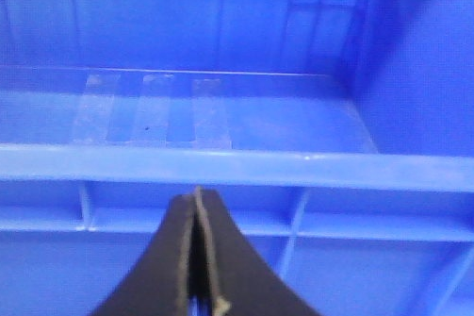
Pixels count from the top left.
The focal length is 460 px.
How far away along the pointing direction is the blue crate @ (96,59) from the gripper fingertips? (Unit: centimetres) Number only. 33.5
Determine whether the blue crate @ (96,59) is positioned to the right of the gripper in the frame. no
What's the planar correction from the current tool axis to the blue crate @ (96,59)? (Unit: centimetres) left 8.9 / down 4.8
